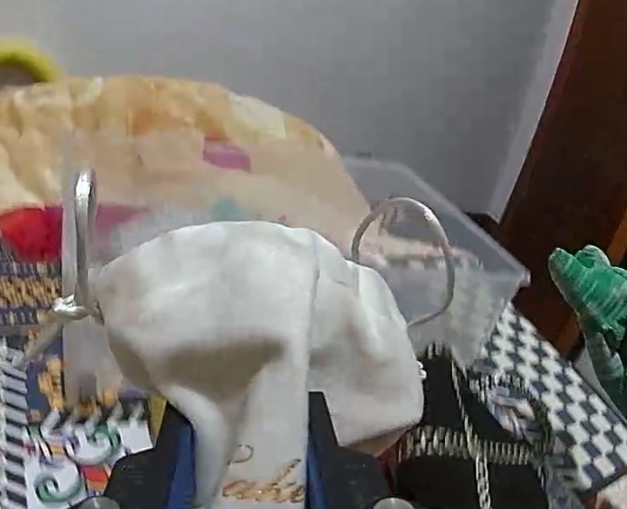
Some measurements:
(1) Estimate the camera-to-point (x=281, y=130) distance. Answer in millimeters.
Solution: About 962 mm.
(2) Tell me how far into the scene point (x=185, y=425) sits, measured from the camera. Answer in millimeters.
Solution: About 97 mm.
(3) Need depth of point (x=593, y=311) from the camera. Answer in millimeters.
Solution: About 214 mm.
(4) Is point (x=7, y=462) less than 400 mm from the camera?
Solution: Yes.
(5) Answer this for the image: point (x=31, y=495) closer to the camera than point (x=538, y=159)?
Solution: Yes.
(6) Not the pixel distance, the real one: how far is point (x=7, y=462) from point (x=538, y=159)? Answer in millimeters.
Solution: About 2513 mm.
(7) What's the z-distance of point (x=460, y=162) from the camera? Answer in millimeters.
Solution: About 2344 mm.
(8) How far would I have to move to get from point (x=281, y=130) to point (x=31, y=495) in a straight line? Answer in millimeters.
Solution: About 851 mm.
